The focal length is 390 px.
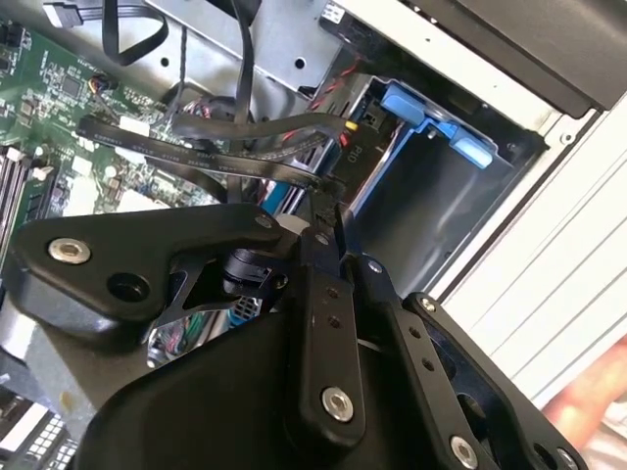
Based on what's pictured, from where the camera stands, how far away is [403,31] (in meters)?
0.124

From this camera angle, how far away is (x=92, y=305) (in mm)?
63

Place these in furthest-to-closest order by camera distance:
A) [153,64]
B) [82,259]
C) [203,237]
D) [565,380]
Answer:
[565,380], [153,64], [203,237], [82,259]

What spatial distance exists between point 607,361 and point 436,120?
53.0 centimetres

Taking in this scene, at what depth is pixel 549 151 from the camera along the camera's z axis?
13.9cm

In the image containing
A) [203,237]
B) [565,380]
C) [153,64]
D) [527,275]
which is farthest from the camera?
[565,380]

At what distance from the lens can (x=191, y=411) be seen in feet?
0.195

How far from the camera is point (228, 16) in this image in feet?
0.603

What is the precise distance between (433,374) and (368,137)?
9.3 cm

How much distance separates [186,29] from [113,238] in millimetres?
239

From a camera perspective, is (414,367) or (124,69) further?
(124,69)

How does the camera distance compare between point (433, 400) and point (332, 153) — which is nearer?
point (433, 400)

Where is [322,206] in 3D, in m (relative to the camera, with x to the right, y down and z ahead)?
(0.004, -0.011, 0.144)

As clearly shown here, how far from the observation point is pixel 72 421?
2.43 inches

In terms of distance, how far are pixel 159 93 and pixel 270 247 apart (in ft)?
0.749

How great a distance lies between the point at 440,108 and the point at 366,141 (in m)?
0.031

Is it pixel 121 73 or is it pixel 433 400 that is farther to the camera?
pixel 121 73

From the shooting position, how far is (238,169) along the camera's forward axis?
0.149 metres

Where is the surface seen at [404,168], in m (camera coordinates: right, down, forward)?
(0.063, -0.046, 0.269)

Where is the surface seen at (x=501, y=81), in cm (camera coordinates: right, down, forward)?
(6.3, -5.1, 12.9)

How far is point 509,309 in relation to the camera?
0.372m

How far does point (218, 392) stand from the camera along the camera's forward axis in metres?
0.065
